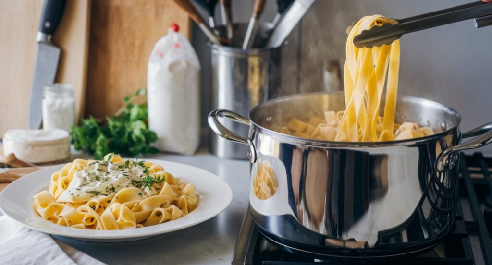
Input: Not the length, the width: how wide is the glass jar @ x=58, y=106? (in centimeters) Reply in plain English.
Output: Probably around 5 cm.
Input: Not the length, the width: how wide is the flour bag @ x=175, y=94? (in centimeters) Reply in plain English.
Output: Probably around 9 cm.
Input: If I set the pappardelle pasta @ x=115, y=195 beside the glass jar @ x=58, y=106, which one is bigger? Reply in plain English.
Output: The pappardelle pasta.
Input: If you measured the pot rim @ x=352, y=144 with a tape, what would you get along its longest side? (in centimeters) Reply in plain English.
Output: Looks like 24 cm.
